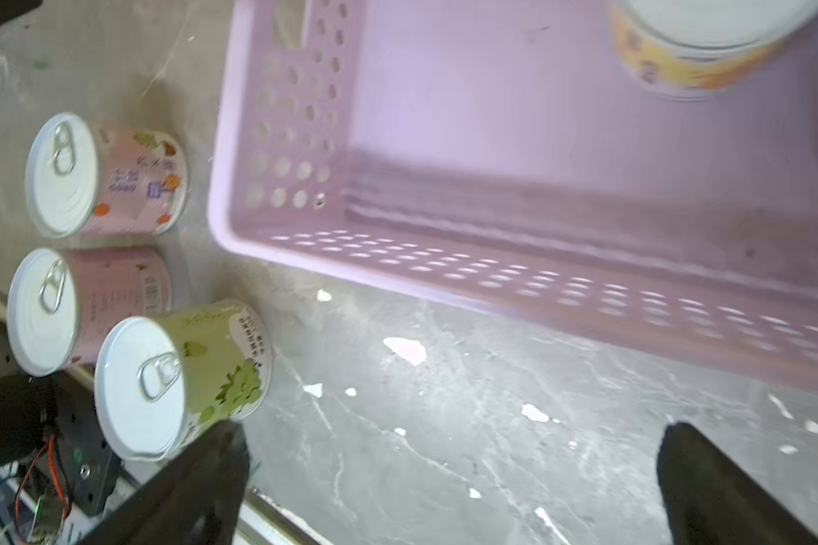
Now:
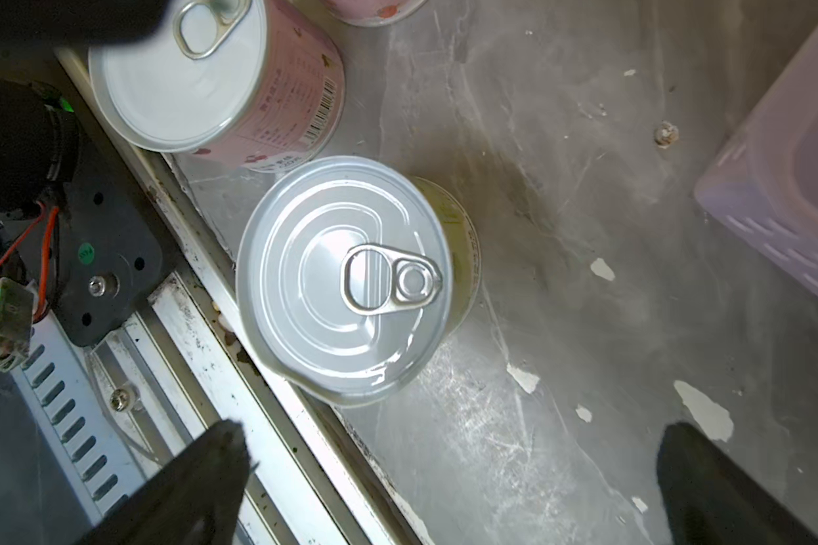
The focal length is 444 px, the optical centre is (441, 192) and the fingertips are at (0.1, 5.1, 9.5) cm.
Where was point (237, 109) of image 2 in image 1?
[74, 327]
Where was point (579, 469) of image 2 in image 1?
[362, 429]
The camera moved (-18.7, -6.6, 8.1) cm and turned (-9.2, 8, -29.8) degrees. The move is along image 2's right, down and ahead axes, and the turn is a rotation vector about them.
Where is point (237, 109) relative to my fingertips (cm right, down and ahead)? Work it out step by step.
In image 1: (74, 327)
Lens distortion: small
With the camera's turn undone = (74, 327) rotated by (9.2, -8, 29.8) degrees = (-46, 26)
Disparity in x = -46 − 237 = -283 px
Pixels from centre = -46 − 441 = -487 px
Depth = (focal length × move right − pixels from centre × move ahead) ÷ disparity = (444 × (-18.7) − (-487) × 8.1) ÷ (-283) = (-8302.8 − (-3944.7)) ÷ (-283) = -4358.1 ÷ (-283) = 15.4 cm
Right of the camera ≈ -7.1 cm
Down from the camera ≈ -2.7 cm
Offset = (right, down, depth) − fingertips = (-7.1, -2.7, 15.4) − (0.1, 5.1, 9.5) = (-7.2, -7.8, 5.9) cm
Would the fingertips close on that exact spot? no
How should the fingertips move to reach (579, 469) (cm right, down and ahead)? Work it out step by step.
In image 1: (362, 429)
Lens distortion: small
With the camera's turn undone = (362, 429) rotated by (9.2, -8, 29.8) degrees = (215, 273)
Disparity in x = 215 − 579 = -364 px
Pixels from centre = 215 − 441 = -226 px
Depth = (focal length × move right − pixels from centre × move ahead) ÷ disparity = (444 × (-18.7) − (-226) × 8.1) ÷ (-364) = (-8302.8 − (-1830.6)) ÷ (-364) = -6472.2 ÷ (-364) = 17.8 cm
Right of the camera ≈ 5.5 cm
Down from the camera ≈ 10.4 cm
Offset = (right, down, depth) − fingertips = (5.5, 10.4, 17.8) − (0.1, 5.1, 9.5) = (5.4, 5.3, 8.3) cm
Would the fingertips close on that exact spot? no
